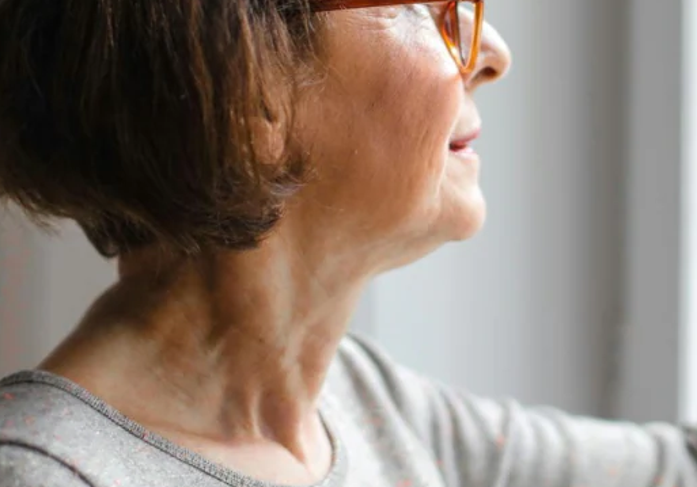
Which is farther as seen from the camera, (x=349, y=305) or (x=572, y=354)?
(x=572, y=354)

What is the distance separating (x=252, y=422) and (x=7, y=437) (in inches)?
6.9

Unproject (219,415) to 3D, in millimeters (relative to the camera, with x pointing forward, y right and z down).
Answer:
(861, -75, 101)

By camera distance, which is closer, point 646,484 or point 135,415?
point 135,415

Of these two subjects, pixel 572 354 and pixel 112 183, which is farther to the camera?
pixel 572 354

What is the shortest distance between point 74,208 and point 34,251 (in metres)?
0.71

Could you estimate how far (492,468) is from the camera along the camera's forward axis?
1.02 metres

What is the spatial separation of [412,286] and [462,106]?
412 mm

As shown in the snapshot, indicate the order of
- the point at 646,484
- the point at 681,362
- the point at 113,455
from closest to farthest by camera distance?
1. the point at 113,455
2. the point at 646,484
3. the point at 681,362

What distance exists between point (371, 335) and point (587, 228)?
0.21m

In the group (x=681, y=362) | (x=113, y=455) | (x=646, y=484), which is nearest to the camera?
(x=113, y=455)

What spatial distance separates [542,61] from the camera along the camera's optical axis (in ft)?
4.08

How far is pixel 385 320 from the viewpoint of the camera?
4.11 feet

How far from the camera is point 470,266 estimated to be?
126 cm

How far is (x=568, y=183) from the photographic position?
125 centimetres

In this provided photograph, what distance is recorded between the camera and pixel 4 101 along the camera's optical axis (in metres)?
0.83

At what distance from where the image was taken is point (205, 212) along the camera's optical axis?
0.80 m

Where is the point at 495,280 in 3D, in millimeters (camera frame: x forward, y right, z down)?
(1259, 129, 32)

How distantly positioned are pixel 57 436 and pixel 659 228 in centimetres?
63

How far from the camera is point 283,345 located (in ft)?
2.88

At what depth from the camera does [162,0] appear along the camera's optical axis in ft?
2.51

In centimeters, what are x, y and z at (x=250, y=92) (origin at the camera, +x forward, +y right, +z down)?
(78, -5, -8)

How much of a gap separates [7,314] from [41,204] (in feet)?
2.49
